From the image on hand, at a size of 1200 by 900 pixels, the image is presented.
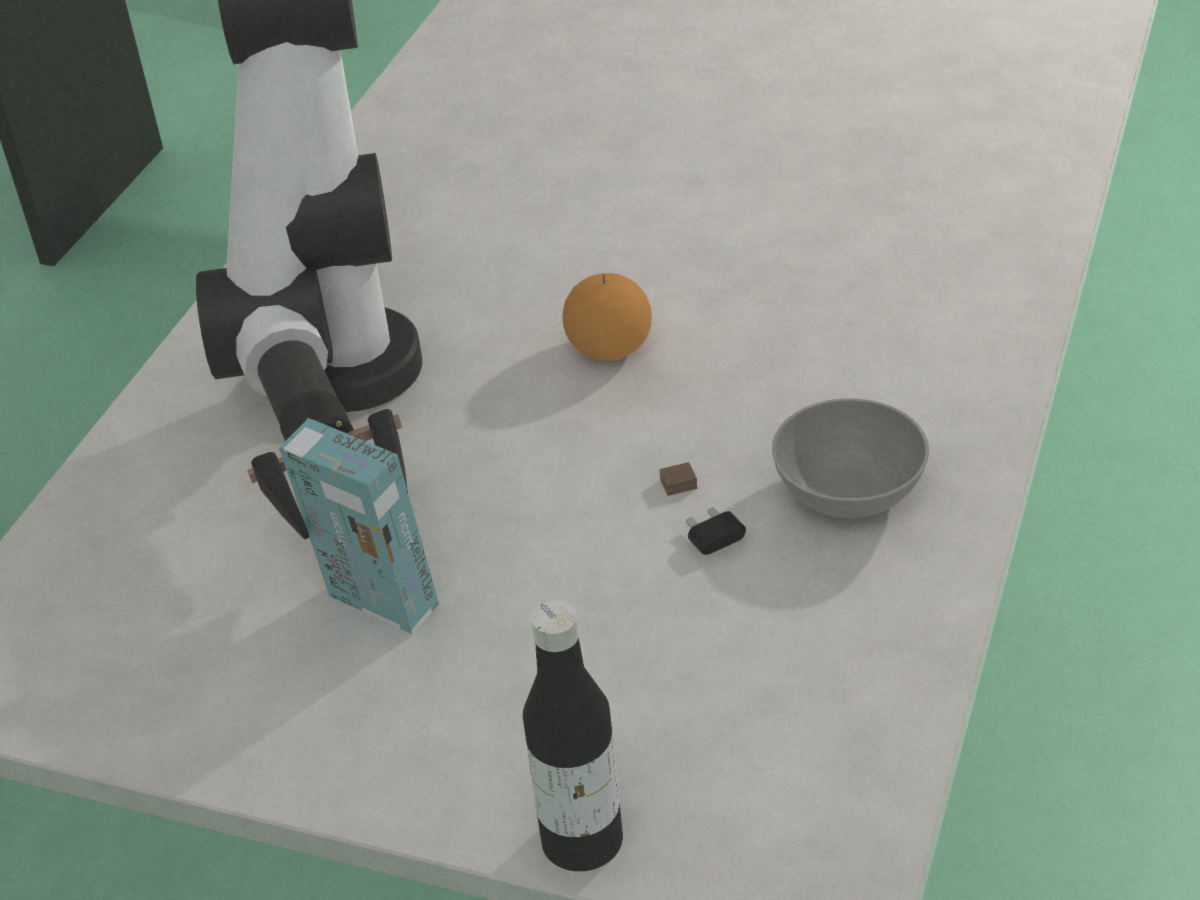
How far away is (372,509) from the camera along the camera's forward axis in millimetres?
1464

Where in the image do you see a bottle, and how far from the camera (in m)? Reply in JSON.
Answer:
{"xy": [570, 748], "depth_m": 1.291}

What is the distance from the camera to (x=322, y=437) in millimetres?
1485

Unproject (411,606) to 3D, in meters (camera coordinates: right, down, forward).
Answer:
(-0.152, 0.126, 1.552)

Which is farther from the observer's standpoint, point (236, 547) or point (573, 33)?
point (573, 33)

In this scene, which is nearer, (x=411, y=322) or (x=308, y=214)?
(x=308, y=214)

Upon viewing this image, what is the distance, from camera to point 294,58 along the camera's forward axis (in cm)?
162.2

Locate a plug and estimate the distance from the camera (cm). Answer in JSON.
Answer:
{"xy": [715, 531], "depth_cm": 161.0}

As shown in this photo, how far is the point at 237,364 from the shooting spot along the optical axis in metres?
1.708

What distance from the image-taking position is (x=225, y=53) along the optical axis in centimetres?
407.0

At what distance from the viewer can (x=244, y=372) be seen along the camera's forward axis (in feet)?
5.506

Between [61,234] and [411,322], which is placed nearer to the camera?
[411,322]

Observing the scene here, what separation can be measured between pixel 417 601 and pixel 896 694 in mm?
390

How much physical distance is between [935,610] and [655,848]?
321mm

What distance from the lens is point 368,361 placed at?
1791 millimetres

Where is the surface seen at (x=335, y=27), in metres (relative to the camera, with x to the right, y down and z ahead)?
(-0.222, -0.354, 1.609)

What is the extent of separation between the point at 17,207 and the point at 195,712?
238.6 cm

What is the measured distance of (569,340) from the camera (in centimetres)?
181.0

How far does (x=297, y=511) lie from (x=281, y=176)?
30.7 centimetres
